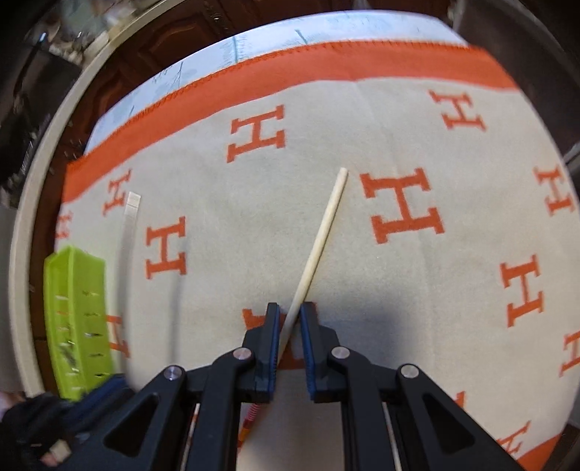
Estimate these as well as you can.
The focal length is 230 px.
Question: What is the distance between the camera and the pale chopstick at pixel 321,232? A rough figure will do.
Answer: about 134 millimeters

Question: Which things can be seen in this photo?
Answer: Pale sticks, patterned cloth, green box, black gripper

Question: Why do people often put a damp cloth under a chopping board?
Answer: It stops the board from sliding around while they cut.

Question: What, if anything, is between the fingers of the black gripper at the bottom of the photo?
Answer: A thin, pale stick with a reddish lower end is between the gripper's fingers.

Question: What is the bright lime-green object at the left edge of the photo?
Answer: A green box or bin

